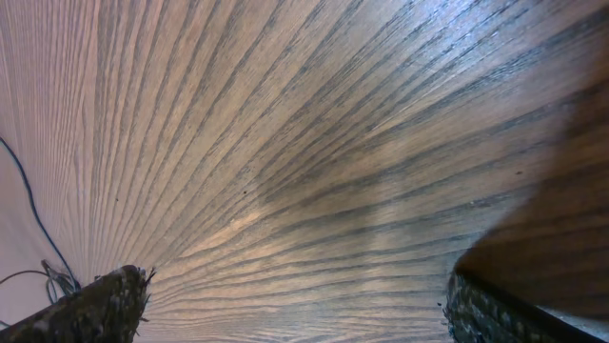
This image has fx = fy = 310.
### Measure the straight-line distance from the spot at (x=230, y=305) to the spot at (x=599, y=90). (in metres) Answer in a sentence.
The spot at (x=230, y=305) and the spot at (x=599, y=90) sit about 0.205 m from each other.

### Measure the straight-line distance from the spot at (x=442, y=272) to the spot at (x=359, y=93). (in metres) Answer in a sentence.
The spot at (x=442, y=272) and the spot at (x=359, y=93) sit about 0.062 m from each other.

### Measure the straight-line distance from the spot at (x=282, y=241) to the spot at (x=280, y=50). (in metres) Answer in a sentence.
The spot at (x=282, y=241) and the spot at (x=280, y=50) sit about 0.082 m from each other.

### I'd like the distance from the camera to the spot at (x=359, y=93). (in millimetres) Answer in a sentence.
The z-distance from the camera to the spot at (x=359, y=93) is 89 mm.

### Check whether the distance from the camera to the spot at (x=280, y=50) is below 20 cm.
yes

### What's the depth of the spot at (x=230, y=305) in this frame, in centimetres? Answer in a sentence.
The z-distance from the camera to the spot at (x=230, y=305) is 20.1 cm.

